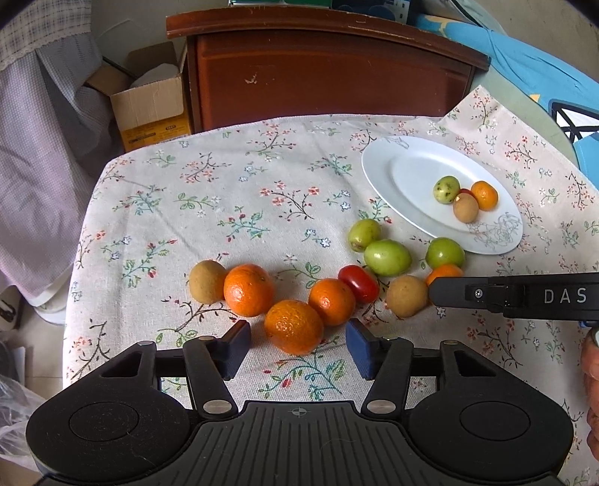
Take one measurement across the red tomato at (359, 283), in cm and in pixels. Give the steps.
Actual size ≈ 3.0 cm
Edge pixels: (345, 266), (374, 300)
Size in the image = √((374 − 345)² + (300 − 266)²) = 45 px
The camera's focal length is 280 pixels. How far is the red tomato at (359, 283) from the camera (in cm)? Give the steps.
Depth = focal length × actual size / size in the image = 280 × 3.0 / 45 = 18.7 cm
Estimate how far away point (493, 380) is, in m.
0.062
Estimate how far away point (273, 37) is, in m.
0.246
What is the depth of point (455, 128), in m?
0.396
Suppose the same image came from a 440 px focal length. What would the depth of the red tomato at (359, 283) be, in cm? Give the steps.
Depth = focal length × actual size / size in the image = 440 × 3.0 / 45 = 29.3 cm
